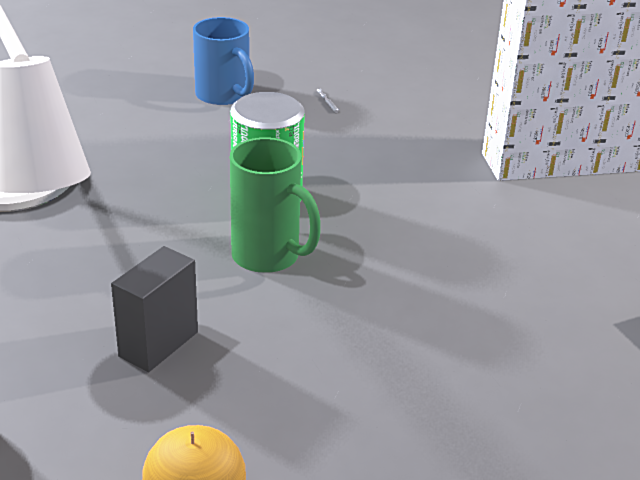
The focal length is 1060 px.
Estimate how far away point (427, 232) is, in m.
1.081
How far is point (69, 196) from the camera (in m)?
1.113
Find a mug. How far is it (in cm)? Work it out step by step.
Position in the image: (222, 60)
Opposite edges: (221, 17), (225, 104)
Apparent span = √((225 − 221)² + (104 − 17)²) = 87 px
Actual span ≈ 10.8 cm
Depth = focal length × actual span ÷ apparent span = 1060 × 10.8 ÷ 87 = 131.6 cm
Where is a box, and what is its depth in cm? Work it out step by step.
Position in the image: (155, 308)
Opposite edges: (151, 254), (161, 361)
Apparent span = √((161 − 151)² + (361 − 254)²) = 107 px
Actual span ≈ 9.2 cm
Depth = focal length × actual span ÷ apparent span = 1060 × 9.2 ÷ 107 = 91.1 cm
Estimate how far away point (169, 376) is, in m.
0.893
